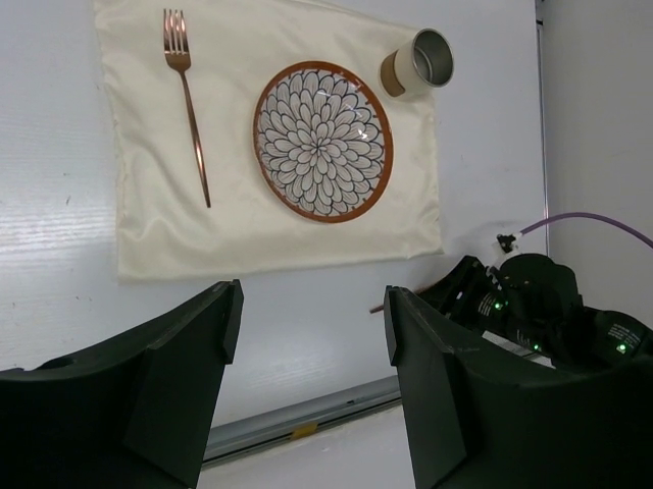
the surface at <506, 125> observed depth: 74 cm
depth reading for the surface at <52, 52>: 39 cm
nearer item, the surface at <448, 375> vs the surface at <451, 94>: the surface at <448, 375>
